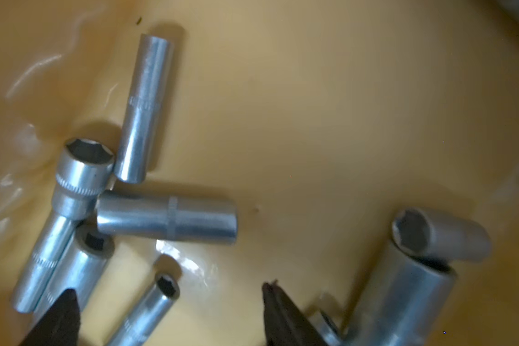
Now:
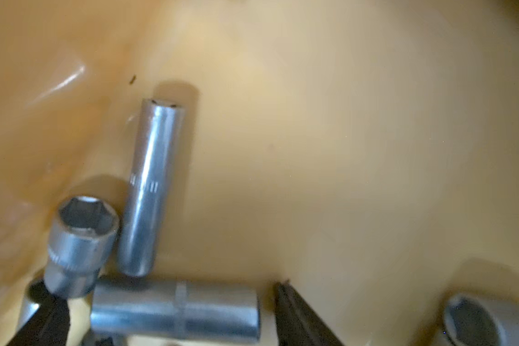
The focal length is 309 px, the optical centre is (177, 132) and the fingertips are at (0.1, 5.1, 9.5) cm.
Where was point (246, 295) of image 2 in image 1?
[228, 205]
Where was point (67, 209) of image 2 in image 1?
[73, 146]
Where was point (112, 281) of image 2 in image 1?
[114, 193]
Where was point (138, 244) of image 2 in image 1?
[135, 155]
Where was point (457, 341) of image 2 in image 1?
[401, 245]
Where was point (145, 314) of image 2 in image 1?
[142, 217]
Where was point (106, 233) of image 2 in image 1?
[105, 164]
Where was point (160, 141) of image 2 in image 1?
[153, 67]
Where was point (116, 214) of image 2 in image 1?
[112, 153]
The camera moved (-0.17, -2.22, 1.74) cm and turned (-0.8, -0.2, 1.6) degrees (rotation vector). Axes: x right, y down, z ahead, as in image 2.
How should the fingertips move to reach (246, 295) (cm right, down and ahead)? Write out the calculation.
In image 1: (228, 205)
Lens distortion: small
With the camera's turn undone = (228, 205) rotated by (0.8, 0.2, -1.6) degrees = (231, 199)
Disparity in y = 199 − 295 = -96 px
Pixels from centre = 199 − 132 = 67 px
Depth = (focal length × move down − pixels from centre × move ahead) ÷ disparity = (309 × (-2.22) − 67 × 1.74) ÷ (-96) = (-685.98 − 116.58) ÷ (-96) = -802.56 ÷ (-96) = 8.4 cm
Right of the camera ≈ 1.9 cm
Down from the camera ≈ 4.1 cm
Offset = (right, down, depth) − fingertips = (1.9, 4.1, 8.4) − (0.1, 5.1, 9.5) = (1.8, -1.0, -1.1) cm
Between the fingers? maybe
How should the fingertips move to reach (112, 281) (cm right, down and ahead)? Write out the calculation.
In image 1: (114, 193)
Lens distortion: small
With the camera's turn undone = (114, 193) rotated by (0.8, 0.2, -1.6) degrees = (117, 190)
Disparity in y = 190 − 281 = -91 px
Pixels from centre = 190 − 132 = 58 px
Depth = (focal length × move down − pixels from centre × move ahead) ÷ disparity = (309 × (-2.22) − 58 × 1.74) ÷ (-91) = (-685.98 − 100.92) ÷ (-91) = -786.9 ÷ (-91) = 8.6 cm
Right of the camera ≈ -1.8 cm
Down from the camera ≈ 3.9 cm
Offset = (right, down, depth) − fingertips = (-1.8, 3.9, 8.6) − (0.1, 5.1, 9.5) = (-1.9, -1.2, -0.9) cm
Between the fingers? maybe
